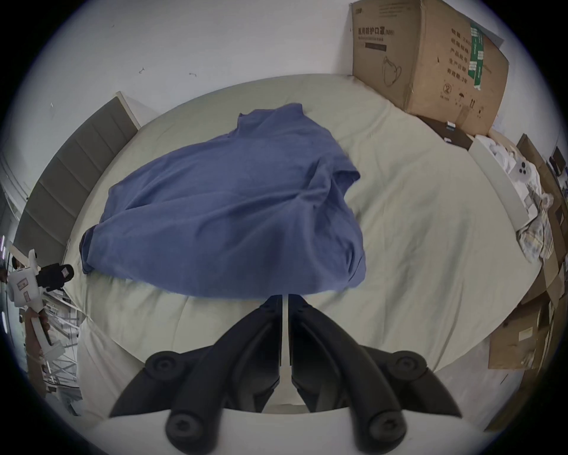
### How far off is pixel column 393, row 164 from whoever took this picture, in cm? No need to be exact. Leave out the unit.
24

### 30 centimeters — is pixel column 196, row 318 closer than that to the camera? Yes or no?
yes

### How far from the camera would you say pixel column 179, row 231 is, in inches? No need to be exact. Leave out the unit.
8

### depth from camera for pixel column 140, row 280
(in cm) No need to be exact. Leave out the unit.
19

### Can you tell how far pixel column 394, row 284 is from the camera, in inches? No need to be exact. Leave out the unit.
6

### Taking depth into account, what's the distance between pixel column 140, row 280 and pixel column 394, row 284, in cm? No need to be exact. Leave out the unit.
35

